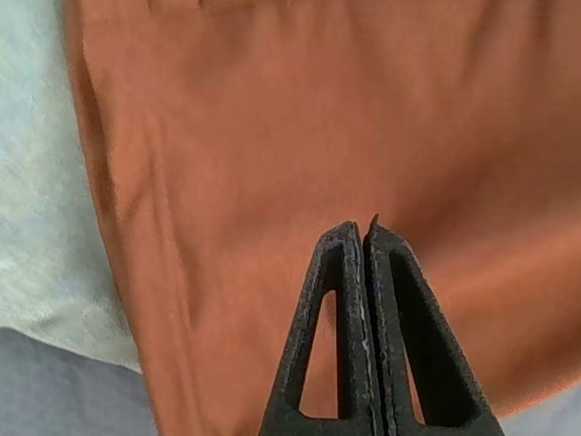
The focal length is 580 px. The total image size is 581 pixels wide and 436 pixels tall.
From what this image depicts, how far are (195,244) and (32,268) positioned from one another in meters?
0.068

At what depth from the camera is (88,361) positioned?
0.913 feet

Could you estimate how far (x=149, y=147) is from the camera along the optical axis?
0.795ft

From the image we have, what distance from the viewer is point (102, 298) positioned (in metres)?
0.259

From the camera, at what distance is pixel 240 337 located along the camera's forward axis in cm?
26.3

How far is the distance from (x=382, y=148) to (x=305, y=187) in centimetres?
4.1

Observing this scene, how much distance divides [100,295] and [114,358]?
36mm

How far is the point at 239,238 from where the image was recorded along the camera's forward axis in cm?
25.9

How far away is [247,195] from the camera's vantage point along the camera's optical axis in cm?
25.9

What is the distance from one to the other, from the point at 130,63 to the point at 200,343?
122 millimetres

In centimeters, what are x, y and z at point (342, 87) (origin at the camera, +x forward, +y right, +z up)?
(26.5, 2.3, 5.8)

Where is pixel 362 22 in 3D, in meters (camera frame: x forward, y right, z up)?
(0.262, 0.032, 0.086)

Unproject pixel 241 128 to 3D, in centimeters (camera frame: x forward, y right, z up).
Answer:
(25.4, -2.1, 3.8)

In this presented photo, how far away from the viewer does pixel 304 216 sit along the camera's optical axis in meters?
0.266

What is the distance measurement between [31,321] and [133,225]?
0.062 m

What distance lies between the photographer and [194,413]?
0.263 metres

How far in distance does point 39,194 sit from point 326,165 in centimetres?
12.4

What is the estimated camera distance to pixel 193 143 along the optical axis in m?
0.248
